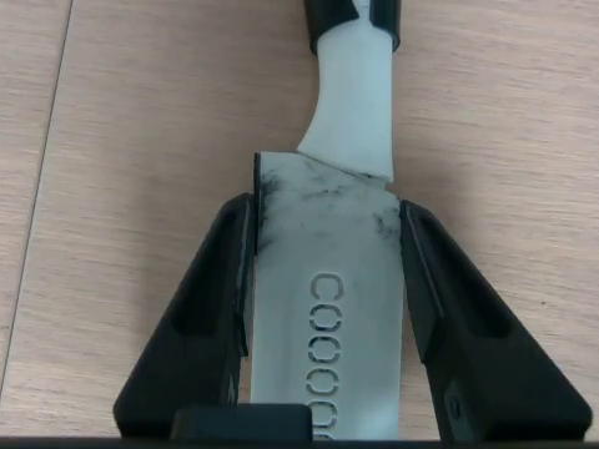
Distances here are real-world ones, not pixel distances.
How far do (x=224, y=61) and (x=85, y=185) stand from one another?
0.068 metres

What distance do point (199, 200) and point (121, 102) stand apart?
47mm

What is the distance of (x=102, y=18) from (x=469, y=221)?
15.7 cm

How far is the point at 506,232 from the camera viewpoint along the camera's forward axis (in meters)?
0.149

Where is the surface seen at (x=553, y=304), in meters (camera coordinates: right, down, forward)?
(0.092, 0.029, 0.147)

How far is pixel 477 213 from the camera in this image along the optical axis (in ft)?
0.490

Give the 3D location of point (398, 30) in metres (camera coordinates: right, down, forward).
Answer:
(0.035, -0.068, 0.142)

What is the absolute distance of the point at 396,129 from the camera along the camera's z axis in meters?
0.151

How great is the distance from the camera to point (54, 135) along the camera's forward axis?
0.481 feet

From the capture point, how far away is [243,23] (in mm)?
154

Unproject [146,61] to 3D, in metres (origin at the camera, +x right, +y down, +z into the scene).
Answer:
(-0.057, -0.061, 0.151)

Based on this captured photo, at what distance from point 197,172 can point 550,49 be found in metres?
0.144

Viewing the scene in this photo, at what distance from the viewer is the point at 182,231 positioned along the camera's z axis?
0.144m

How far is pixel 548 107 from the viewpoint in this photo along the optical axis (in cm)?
15.5

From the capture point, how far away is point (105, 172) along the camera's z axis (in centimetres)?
14.6

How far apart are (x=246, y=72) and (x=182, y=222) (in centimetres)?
6.1

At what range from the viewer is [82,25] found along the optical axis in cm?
15.2

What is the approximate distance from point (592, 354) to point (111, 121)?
7.63 inches
